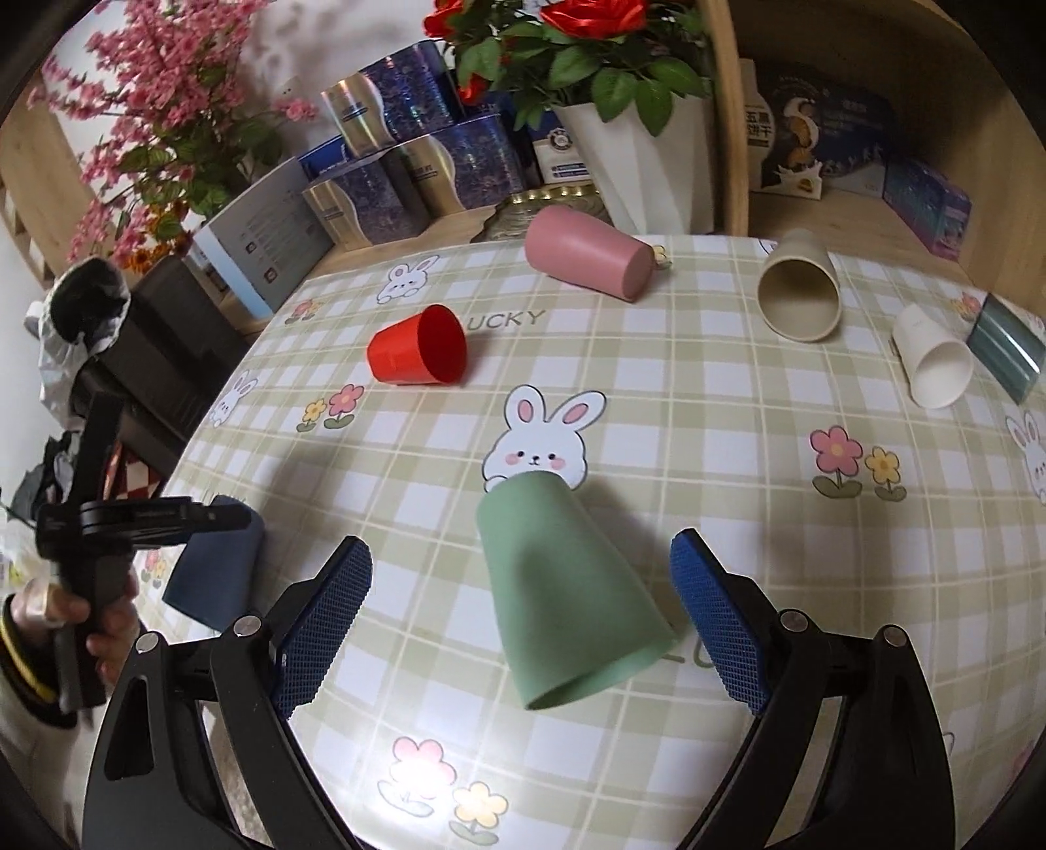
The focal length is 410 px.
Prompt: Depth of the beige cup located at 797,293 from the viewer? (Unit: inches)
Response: 10.6 in

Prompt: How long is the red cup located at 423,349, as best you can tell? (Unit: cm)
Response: 8.4 cm

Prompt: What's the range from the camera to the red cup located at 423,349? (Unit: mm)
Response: 303 mm

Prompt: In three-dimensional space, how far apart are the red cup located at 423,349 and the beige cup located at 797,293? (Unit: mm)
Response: 319 mm

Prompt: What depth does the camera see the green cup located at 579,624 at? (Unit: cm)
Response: 13.5 cm

